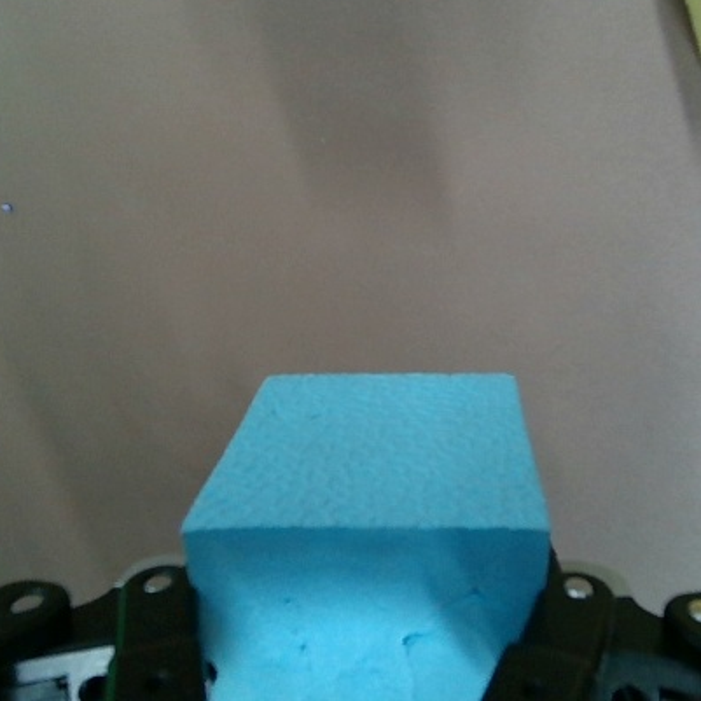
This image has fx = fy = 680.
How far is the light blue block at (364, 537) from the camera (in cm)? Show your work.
Real span ~ 5.8 cm
Opposite edges: (184, 537), (548, 537)
Apparent span = 548 - 184 = 364 px
Distance = focal length * real span / apparent span = 680 * 5.8 / 364 = 10.8 cm
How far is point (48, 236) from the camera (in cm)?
36.4
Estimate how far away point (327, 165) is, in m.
0.311
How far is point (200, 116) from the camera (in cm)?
31.8
